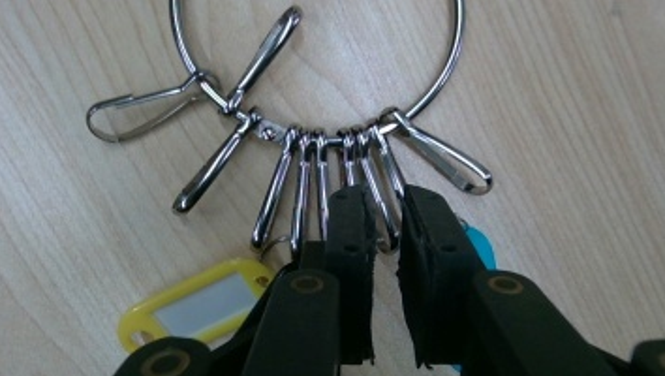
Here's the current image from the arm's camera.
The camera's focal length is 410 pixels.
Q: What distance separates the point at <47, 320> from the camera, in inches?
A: 4.9
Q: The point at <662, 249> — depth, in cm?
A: 12.7
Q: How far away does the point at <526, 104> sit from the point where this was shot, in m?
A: 0.126
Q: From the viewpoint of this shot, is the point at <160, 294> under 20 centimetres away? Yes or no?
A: yes
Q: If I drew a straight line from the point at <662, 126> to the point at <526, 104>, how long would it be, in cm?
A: 4.5
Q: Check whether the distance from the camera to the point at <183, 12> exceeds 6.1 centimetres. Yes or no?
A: yes
